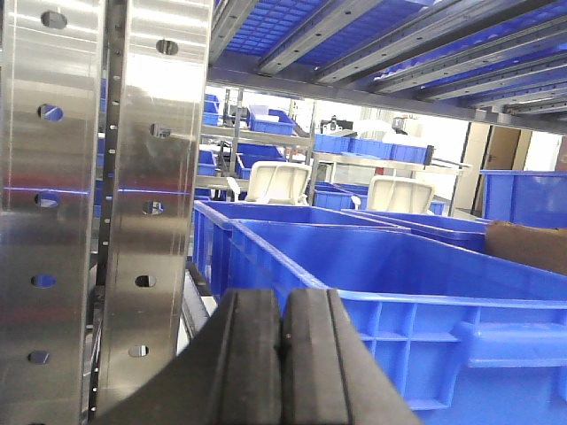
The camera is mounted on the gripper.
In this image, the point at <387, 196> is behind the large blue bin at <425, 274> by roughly 1724 millimetres.
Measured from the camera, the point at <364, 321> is 298 millimetres away.
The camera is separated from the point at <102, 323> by 269 millimetres.
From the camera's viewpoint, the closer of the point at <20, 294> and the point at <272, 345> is the point at <272, 345>.
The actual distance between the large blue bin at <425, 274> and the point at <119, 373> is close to 513 millimetres.
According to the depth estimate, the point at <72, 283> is 246 millimetres from the camera.
